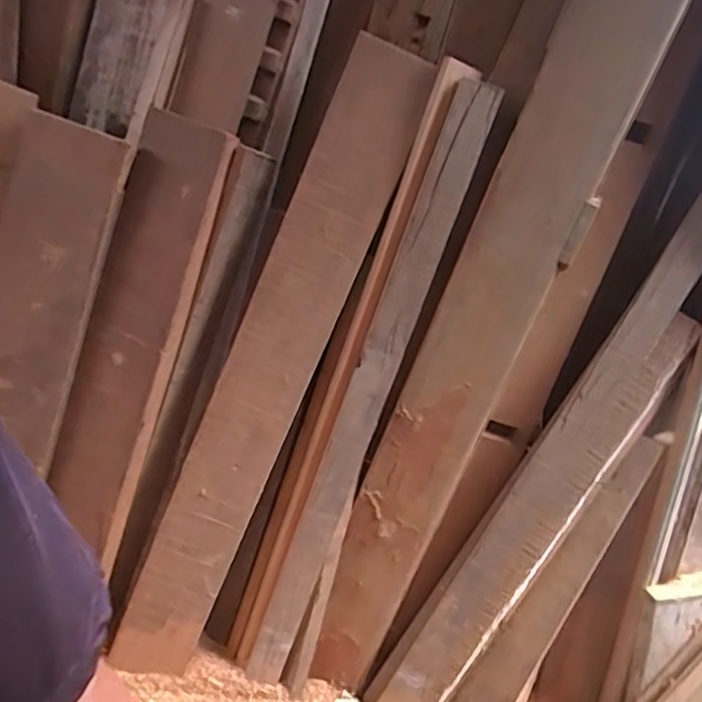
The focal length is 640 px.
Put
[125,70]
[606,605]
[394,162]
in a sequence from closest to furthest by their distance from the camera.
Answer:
1. [394,162]
2. [125,70]
3. [606,605]

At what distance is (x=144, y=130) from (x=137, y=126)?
0.016m

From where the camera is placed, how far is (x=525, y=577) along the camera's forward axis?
2.981 ft

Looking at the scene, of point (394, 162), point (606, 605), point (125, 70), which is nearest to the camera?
point (394, 162)

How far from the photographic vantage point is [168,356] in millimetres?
810

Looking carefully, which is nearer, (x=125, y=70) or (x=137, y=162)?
(x=137, y=162)

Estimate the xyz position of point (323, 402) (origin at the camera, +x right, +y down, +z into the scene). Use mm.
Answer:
(-38, 70, 870)

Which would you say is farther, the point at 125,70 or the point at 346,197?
the point at 125,70

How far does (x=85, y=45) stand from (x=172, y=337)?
1.379 feet

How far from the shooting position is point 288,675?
95.7 cm

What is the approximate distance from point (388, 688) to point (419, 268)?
2.109 feet

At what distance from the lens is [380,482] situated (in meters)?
0.901

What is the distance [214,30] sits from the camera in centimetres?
79.2

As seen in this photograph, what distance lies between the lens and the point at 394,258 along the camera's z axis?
2.615 feet

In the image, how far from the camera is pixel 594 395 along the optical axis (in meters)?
0.865

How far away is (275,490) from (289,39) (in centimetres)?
59.9

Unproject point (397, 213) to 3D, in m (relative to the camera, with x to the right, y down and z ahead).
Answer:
(0.057, -0.169, 0.782)

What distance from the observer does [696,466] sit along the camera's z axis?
2.901 ft

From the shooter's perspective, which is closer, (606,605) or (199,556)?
(199,556)

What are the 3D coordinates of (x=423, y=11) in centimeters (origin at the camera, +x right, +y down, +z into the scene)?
(9.0, -42.1, 79.4)

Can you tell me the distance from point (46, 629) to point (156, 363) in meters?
0.524

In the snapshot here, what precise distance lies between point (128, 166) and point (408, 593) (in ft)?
2.310

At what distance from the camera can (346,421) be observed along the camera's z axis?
0.855 meters
